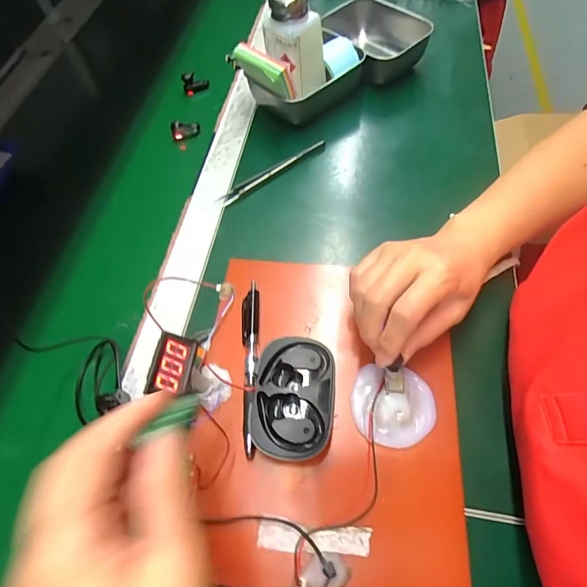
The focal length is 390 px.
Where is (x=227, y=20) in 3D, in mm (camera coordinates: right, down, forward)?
(-153, -634, 896)

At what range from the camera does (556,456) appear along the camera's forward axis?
0.222 m

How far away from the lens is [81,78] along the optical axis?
3.954 feet

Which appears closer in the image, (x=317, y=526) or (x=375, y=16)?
(x=317, y=526)

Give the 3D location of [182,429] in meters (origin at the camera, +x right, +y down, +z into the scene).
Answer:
(-0.058, 0.071, 0.202)

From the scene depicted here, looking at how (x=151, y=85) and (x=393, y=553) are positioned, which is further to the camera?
(x=151, y=85)

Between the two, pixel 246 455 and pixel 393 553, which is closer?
pixel 393 553

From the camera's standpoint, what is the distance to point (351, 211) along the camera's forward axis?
0.412 m

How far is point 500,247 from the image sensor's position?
31.1 centimetres

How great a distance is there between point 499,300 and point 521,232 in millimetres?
63

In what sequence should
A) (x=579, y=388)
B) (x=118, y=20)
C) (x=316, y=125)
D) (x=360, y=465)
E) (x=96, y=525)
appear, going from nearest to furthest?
(x=96, y=525) → (x=579, y=388) → (x=360, y=465) → (x=316, y=125) → (x=118, y=20)

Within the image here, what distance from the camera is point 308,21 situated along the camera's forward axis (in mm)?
405

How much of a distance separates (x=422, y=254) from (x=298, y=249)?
15.1 centimetres

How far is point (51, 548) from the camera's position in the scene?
0.144 metres

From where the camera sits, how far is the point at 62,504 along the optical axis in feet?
0.507

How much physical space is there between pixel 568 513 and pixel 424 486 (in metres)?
0.087

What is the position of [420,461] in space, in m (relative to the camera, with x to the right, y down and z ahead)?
(0.093, 0.123, 0.281)

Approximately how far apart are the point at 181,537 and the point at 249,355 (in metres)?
0.163

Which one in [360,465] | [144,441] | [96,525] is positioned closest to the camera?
[96,525]

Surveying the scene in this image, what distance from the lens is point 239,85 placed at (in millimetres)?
527

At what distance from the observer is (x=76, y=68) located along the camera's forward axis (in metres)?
1.170

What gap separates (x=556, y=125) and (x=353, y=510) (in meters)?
0.814

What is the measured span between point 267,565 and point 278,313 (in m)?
0.184
